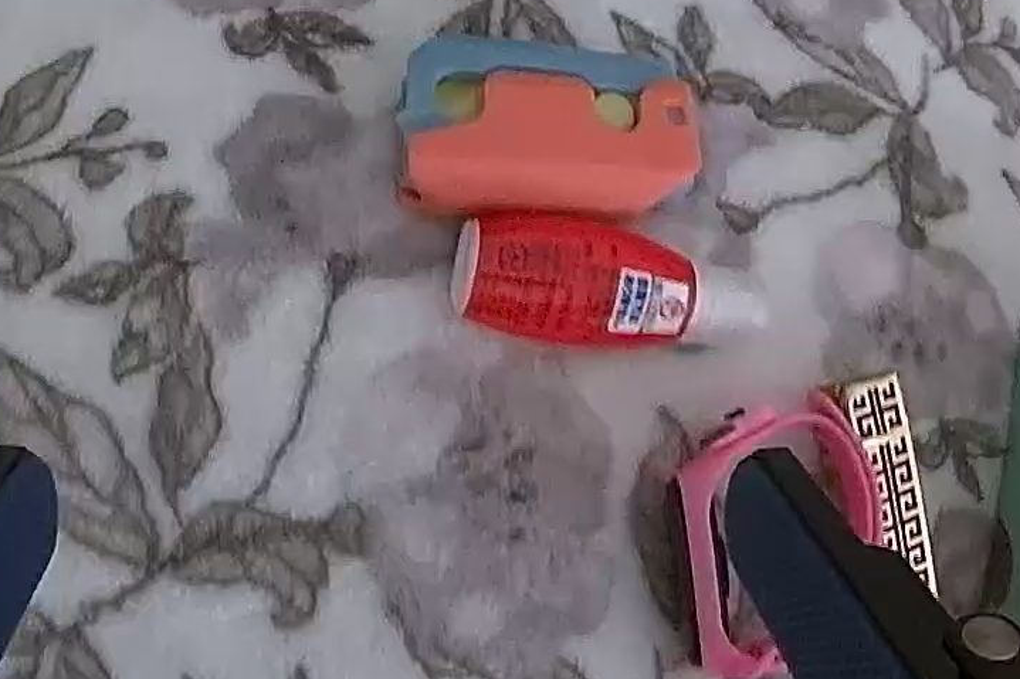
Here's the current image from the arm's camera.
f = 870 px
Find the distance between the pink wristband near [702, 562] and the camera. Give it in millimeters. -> 171
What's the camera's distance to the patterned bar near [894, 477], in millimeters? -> 181
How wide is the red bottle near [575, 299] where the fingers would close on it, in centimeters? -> 2.7
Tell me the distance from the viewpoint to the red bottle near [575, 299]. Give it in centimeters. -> 18.3
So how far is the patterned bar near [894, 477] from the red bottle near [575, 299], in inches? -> 3.8
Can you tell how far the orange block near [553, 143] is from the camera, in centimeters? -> 19.1
